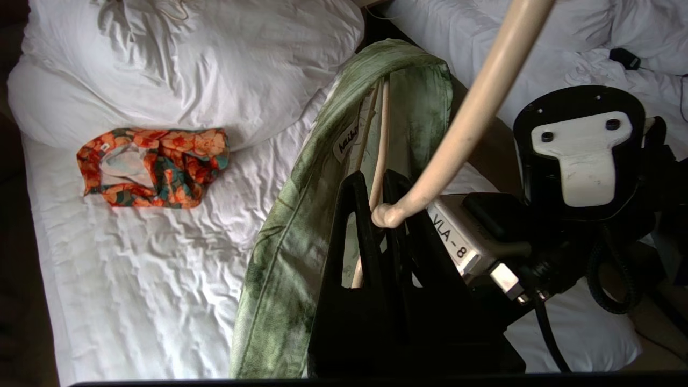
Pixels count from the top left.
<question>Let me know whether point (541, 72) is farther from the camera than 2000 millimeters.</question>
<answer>No</answer>
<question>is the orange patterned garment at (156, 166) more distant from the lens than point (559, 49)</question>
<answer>No</answer>
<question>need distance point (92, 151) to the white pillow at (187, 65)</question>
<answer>396 millimeters</answer>
